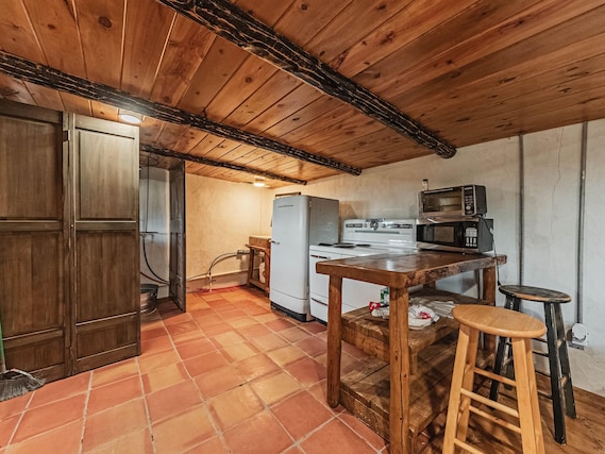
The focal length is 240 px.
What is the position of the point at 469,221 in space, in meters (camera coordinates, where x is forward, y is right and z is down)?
(1.93, 1.34, -0.04)

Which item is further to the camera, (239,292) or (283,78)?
(239,292)

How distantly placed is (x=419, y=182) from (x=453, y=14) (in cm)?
202

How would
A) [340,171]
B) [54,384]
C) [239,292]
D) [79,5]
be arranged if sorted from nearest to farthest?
1. [79,5]
2. [54,384]
3. [340,171]
4. [239,292]

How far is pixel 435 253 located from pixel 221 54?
2.11 meters

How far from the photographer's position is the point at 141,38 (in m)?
1.12

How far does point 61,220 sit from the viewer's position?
180 cm

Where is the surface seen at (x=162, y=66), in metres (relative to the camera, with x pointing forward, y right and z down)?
(1.33, -0.78, -0.89)

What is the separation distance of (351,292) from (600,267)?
1.89 metres

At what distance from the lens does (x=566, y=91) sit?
1.47 meters

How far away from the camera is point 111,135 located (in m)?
1.98

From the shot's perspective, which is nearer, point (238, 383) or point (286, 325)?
point (238, 383)

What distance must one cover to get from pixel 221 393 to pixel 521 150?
3.15m

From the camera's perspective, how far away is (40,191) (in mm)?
1735

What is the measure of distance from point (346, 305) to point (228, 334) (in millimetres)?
1320

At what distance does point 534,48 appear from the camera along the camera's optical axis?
44.5 inches

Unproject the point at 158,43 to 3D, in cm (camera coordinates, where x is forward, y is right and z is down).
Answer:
(115, -69, -88)

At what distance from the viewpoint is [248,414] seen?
151 centimetres

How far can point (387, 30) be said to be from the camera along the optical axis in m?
1.05

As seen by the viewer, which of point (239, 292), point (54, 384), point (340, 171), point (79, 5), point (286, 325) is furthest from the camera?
point (239, 292)

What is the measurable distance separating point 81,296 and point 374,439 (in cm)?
232

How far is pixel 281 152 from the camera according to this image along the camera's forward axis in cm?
257

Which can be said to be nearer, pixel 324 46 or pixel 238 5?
pixel 238 5
